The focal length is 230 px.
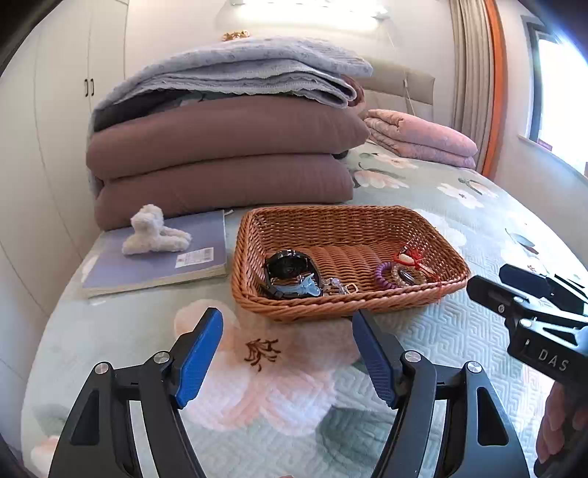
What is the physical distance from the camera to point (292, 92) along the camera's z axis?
405 millimetres

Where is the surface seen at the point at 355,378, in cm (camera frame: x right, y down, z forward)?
(6.5, 12.7, 19.4)

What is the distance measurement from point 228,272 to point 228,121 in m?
0.281

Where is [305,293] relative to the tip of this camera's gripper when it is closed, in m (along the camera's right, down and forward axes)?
(0.016, 0.008, 0.094)

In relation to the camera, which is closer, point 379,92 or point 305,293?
point 305,293

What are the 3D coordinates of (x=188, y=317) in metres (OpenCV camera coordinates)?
(-0.125, 0.081, 0.252)

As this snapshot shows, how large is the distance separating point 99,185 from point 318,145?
0.598m

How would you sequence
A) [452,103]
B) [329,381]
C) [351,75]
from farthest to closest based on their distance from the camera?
[452,103], [351,75], [329,381]

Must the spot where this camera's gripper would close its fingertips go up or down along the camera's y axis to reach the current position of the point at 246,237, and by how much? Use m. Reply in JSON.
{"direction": "up", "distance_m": 0.051}

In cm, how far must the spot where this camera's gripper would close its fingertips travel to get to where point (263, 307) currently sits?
6.5

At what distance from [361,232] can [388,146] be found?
96.9 centimetres

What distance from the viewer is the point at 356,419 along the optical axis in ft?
0.524

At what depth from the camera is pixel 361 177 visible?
2.148 ft

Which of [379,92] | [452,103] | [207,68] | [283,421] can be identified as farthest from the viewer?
[452,103]

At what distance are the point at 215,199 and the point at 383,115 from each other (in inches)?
44.15

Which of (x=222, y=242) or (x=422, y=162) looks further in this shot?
(x=422, y=162)

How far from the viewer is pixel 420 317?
0.248m

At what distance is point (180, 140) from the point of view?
357 millimetres

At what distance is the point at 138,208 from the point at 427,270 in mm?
524

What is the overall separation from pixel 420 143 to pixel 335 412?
120.0cm

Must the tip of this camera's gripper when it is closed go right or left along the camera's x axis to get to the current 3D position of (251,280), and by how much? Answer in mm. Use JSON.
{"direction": "left", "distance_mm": 40}

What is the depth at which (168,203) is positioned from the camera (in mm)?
402

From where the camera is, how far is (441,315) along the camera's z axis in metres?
0.248

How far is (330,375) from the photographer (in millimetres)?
199

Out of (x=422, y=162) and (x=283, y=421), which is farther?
(x=422, y=162)

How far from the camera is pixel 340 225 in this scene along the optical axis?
1.150 ft

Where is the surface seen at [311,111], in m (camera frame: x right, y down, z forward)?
(0.044, -0.285, 0.401)
